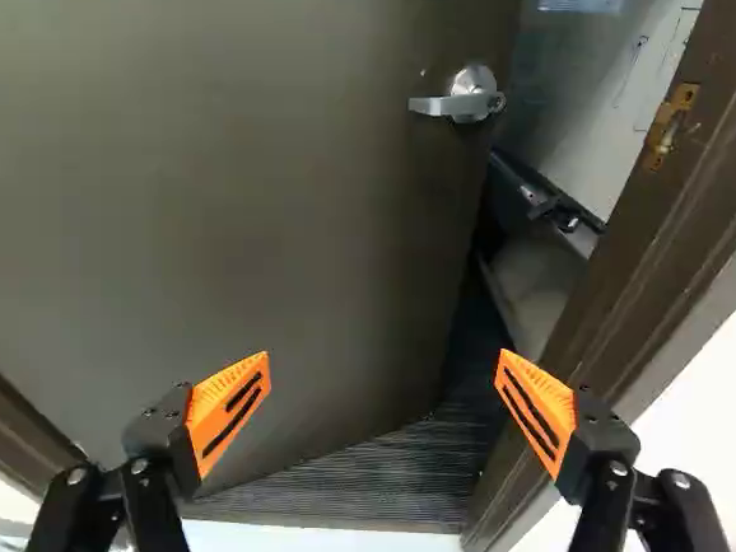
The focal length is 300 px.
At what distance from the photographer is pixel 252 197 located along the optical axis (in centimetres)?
48.8

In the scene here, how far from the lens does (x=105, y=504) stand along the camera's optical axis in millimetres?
98

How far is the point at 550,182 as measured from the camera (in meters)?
1.035

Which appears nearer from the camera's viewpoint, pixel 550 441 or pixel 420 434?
pixel 550 441

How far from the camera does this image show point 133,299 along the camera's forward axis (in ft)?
1.653

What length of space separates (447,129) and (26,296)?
27.50 inches

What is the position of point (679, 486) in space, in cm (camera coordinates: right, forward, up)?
(10.2, 9.0, -6.9)

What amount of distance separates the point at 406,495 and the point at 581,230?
3.032 feet

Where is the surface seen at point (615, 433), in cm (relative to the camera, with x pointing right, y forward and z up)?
(9.4, 10.8, -6.0)

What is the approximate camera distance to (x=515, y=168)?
4.145 feet

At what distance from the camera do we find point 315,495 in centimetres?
87.8

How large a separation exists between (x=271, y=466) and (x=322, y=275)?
676 mm

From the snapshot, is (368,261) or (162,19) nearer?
(162,19)

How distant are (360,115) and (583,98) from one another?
794mm

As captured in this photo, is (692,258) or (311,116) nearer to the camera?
(692,258)

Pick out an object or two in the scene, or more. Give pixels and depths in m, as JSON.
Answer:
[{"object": "handle", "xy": [467, 99], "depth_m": 0.462}, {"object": "strike plate", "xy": [671, 125], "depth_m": 0.246}, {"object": "door", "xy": [212, 202], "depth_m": 0.472}]

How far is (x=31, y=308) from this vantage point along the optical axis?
17.57 inches

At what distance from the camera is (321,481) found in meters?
0.908
